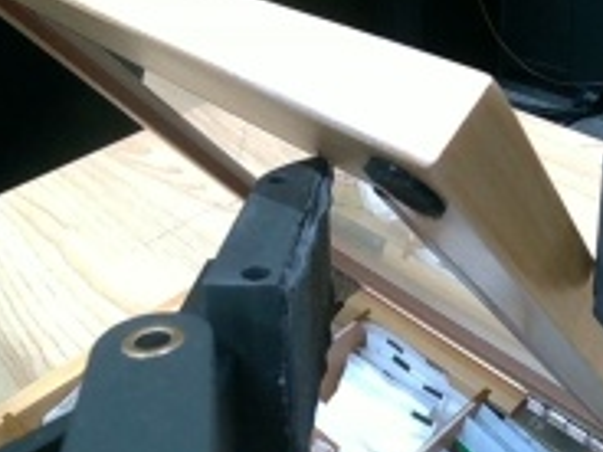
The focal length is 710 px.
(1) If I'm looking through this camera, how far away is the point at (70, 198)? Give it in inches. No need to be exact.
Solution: 23 inches
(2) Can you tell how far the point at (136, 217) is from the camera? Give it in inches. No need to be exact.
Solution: 21 inches
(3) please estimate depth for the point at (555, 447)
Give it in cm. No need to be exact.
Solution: 26 centimetres
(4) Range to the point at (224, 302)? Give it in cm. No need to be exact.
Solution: 7 centimetres
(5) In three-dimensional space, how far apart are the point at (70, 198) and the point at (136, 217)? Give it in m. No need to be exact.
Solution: 0.07 metres
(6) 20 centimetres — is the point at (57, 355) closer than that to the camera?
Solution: no
